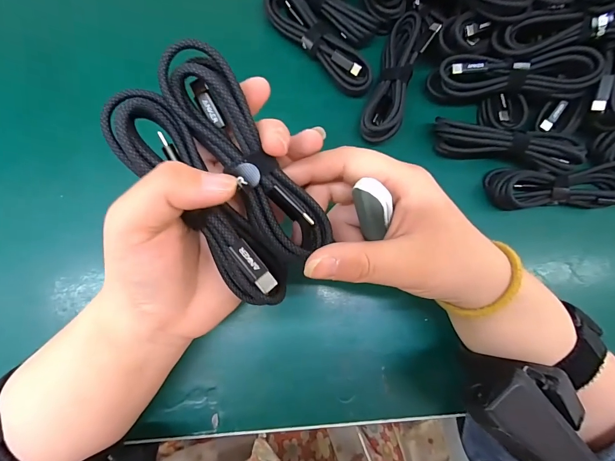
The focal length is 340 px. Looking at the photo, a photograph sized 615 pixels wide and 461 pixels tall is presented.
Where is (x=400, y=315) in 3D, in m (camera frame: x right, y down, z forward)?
(0.071, 0.066, 0.268)

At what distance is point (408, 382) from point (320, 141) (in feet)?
0.635

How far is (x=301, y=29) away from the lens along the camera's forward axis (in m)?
0.278

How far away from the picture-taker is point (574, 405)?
0.187 metres

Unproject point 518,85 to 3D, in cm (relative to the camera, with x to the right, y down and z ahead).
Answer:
(16.5, -11.5, 27.5)

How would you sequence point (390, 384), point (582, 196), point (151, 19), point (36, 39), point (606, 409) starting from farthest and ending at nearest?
point (151, 19), point (36, 39), point (582, 196), point (390, 384), point (606, 409)

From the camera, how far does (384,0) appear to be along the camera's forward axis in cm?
27.5

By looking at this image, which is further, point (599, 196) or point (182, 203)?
point (599, 196)

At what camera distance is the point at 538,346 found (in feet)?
0.648

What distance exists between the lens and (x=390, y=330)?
0.266 meters

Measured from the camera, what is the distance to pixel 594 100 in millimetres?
269

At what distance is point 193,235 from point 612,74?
32.5 cm

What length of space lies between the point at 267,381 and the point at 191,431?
0.206 feet

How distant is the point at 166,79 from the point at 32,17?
23.44 inches

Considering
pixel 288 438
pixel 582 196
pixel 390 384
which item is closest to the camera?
pixel 390 384

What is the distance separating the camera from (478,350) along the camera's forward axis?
0.222 metres

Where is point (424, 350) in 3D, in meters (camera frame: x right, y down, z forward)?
(0.086, 0.090, 0.261)

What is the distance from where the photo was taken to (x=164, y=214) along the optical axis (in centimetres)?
12.8

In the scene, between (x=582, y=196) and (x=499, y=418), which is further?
(x=582, y=196)

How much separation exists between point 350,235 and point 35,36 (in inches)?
25.72

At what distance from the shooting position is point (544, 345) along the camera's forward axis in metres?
0.196

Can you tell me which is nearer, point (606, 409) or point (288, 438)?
point (606, 409)

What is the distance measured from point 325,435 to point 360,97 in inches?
13.03
